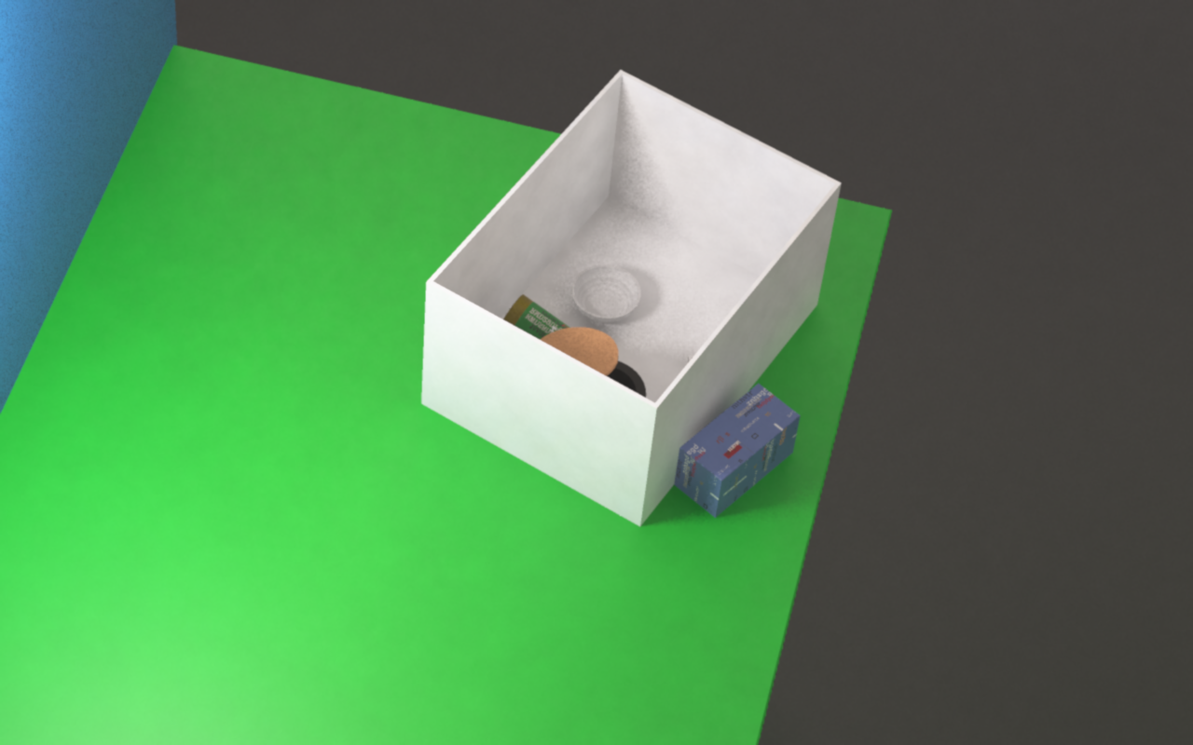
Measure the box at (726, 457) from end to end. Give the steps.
True size ~ 15.3 cm
Opposite edges: (685, 493), (787, 406)
Size in the image = sqrt((787 - 685)**2 + (493 - 406)**2) = 134 px
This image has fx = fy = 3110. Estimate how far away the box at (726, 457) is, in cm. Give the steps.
Depth = focal length * true size / size in the image = 3110 * 15.3 / 134 = 355.1 cm
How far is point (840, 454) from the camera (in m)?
4.428
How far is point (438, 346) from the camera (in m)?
3.498
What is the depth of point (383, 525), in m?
3.488
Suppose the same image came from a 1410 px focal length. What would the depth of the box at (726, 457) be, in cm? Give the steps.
Depth = focal length * true size / size in the image = 1410 * 15.3 / 134 = 161.0 cm
